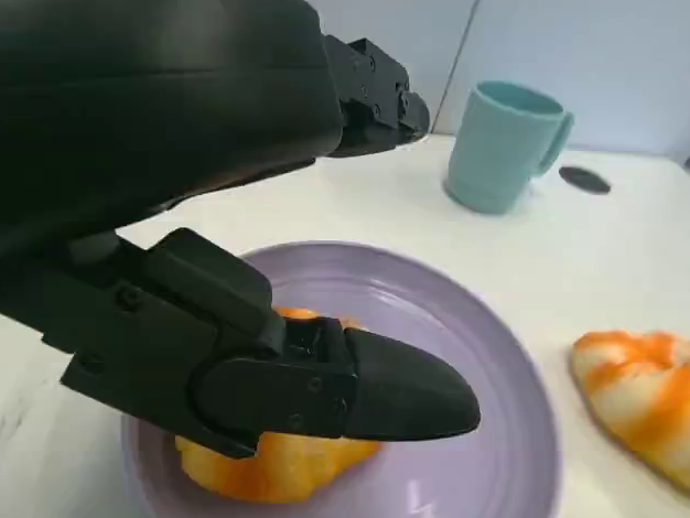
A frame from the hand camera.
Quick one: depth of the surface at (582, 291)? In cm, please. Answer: about 30.7 centimeters
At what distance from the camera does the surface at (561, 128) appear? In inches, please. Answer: about 12.7 inches
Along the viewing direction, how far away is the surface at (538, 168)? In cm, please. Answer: about 34.7 centimeters
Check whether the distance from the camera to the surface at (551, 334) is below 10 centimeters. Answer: no
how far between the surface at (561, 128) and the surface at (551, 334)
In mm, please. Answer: about 159 millimeters
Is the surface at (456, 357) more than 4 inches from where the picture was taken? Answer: yes
